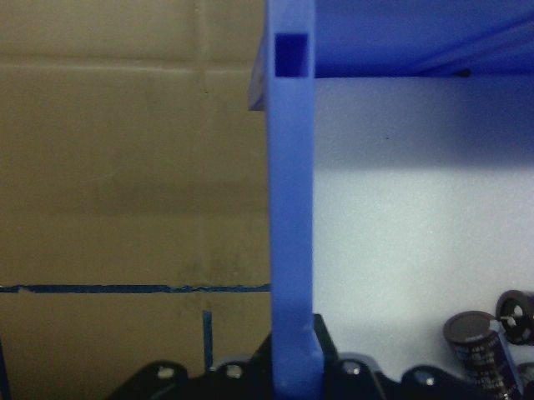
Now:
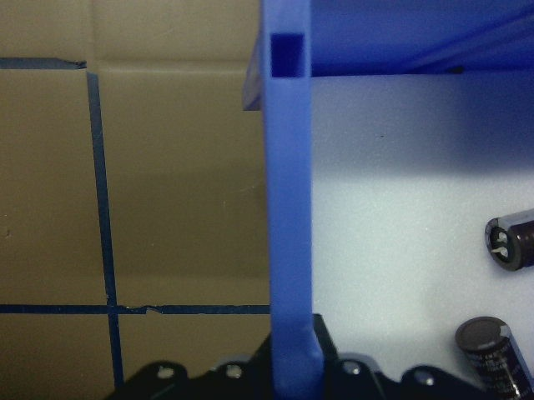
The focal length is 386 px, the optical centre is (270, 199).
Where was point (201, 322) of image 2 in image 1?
[75, 304]
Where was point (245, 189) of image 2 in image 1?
[108, 180]
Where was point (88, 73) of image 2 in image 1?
out of view
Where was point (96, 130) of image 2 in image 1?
out of view
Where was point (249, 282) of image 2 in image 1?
[118, 266]
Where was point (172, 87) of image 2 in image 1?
[32, 84]
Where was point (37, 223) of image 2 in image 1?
out of view
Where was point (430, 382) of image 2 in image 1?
on the gripper
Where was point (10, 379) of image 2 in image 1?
out of view
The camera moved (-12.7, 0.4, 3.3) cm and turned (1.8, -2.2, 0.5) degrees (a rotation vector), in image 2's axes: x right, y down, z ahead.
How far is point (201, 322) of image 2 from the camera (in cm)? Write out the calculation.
Same point in image 1: (75, 304)
Lens distortion: small
With the camera's turn undone = (75, 304) rotated by (-1.8, 2.2, -0.5) degrees = (93, 317)
Disparity in x = 93 - 201 = -108 px
Pixels from centre = 93 - 270 = -177 px
Depth = (focal length * move right - pixels from centre * move ahead) / disparity = (386 * (-12.7) - (-177) * 3.3) / (-108) = (-4902.2 - (-584.1)) / (-108) = -4318.1 / (-108) = 40.0 cm
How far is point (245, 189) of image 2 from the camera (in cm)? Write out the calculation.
Same point in image 1: (108, 180)
Lens distortion: small
With the camera's turn undone = (108, 180) rotated by (-1.8, 2.2, -0.5) degrees = (125, 194)
Disparity in x = 125 - 245 = -120 px
Pixels from centre = 125 - 270 = -145 px
Depth = (focal length * move right - pixels from centre * move ahead) / disparity = (386 * (-12.7) - (-145) * 3.3) / (-120) = (-4902.2 - (-478.5)) / (-120) = -4423.7 / (-120) = 36.9 cm
